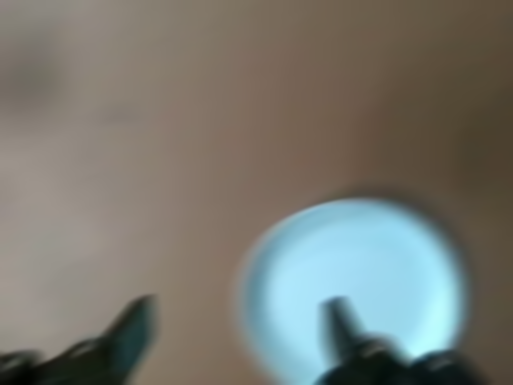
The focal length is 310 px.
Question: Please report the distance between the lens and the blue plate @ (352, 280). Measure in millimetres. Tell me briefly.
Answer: About 285 millimeters from the camera.

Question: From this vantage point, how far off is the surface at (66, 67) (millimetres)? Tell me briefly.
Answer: 287 millimeters from the camera.

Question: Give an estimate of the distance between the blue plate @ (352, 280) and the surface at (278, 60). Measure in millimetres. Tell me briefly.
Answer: Straight line: 209 millimeters.

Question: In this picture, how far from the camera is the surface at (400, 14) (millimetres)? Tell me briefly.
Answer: It's 254 millimeters away.

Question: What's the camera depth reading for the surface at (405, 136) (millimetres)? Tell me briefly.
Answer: It's about 266 millimeters away.

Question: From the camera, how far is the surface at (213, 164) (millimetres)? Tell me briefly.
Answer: 286 millimeters, roughly.

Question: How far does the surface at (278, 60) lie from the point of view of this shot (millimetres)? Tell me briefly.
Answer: About 268 millimeters from the camera.

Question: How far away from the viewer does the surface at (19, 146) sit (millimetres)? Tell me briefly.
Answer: That's 302 millimeters.

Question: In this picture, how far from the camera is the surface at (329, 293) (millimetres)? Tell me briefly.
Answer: 289 millimeters.

